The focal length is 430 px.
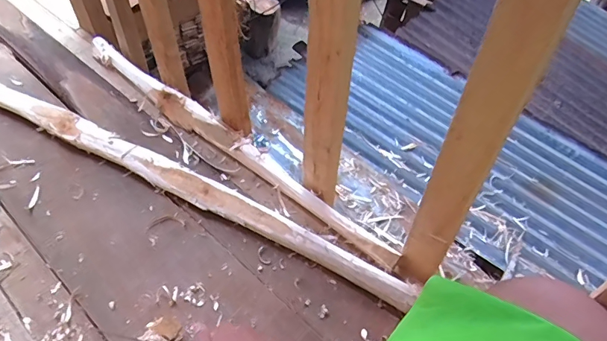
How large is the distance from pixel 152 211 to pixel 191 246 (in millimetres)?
98

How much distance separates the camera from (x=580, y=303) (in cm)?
42.6

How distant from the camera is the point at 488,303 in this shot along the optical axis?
42.3 centimetres

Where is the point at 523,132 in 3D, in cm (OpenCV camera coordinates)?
(86.8, -15.1, 168.6)

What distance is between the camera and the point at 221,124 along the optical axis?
0.780 m

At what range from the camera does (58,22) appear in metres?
1.089

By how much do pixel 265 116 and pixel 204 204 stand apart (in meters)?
0.815

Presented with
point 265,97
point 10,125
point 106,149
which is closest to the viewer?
point 106,149

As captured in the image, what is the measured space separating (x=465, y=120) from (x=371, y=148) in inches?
41.21

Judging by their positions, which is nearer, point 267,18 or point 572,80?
point 267,18

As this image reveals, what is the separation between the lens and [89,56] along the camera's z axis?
997mm

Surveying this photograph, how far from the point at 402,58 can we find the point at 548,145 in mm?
677

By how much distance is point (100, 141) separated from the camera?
29.92 inches

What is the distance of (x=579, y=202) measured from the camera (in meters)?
1.487

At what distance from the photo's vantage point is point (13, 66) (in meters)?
0.961

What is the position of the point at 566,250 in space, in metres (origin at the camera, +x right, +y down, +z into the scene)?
(0.827, 0.252, 1.346)

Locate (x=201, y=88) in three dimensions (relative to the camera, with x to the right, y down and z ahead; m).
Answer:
(-0.214, -0.173, 0.898)

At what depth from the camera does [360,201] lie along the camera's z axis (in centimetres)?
128.7

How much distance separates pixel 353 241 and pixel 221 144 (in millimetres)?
309

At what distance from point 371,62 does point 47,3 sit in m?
1.148

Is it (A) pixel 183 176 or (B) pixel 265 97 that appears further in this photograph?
(B) pixel 265 97

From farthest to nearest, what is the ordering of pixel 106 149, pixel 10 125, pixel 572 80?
pixel 572 80
pixel 10 125
pixel 106 149

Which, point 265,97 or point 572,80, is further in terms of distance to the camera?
point 572,80
